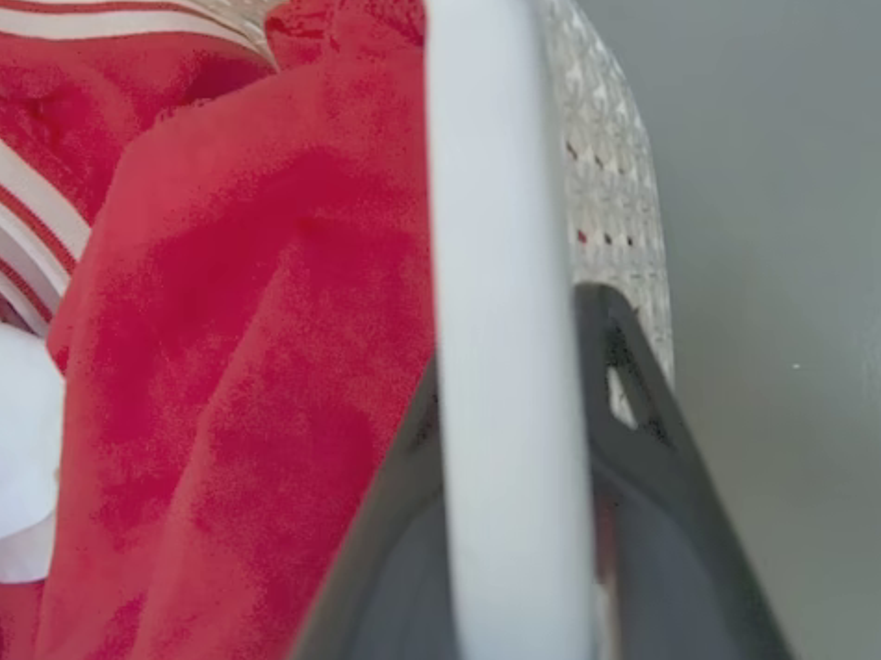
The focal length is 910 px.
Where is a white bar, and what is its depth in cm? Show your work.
Position in the image: (499, 254)
Endpoints: (442, 429), (581, 421)
Span in the image = √((581 − 442)² + (429 − 421)²) = 139 px
Real span ≈ 1.1 cm
Distance = focal length × real span / span in the image = 910 × 1.1 / 139 = 7.2 cm
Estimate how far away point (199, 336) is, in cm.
15.0
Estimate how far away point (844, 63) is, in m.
0.216
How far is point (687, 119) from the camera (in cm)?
22.8
